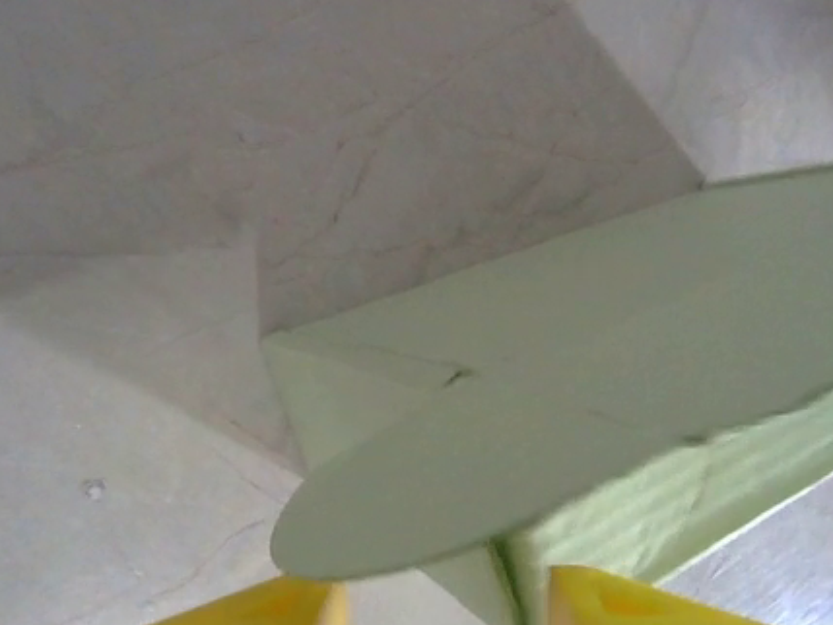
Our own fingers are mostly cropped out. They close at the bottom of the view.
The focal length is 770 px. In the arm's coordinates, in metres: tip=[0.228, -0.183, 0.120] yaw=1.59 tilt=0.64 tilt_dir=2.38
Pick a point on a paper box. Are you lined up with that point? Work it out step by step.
Paper box: at (682, 334)
Where the gripper would land if lowered vertically: (245, 458)
Error right in the image: about 0.034 m
Error up in the image: about 0.032 m
Image right, in the arm's axes = (cos(yaw), sin(yaw)) = (cos(1.59), sin(1.59)) = (-0.019, 1.000)
Image up, in the arm's axes = (-sin(yaw), cos(yaw)) = (-1.000, -0.019)
Move = error right * image right + error up * image up = 0.034 * (-0.019, 1.000) + 0.032 * (-1.000, -0.019) = (-0.033, 0.033) m
Goal = tip + move = (0.228, -0.183) + (-0.033, 0.033) = (0.195, -0.150) m
Length of the move = sqrt((-0.033)^2 + 0.033^2) = 0.047 m
Lined up (within 0.02 m)? 0.047 >= 0.02, so no
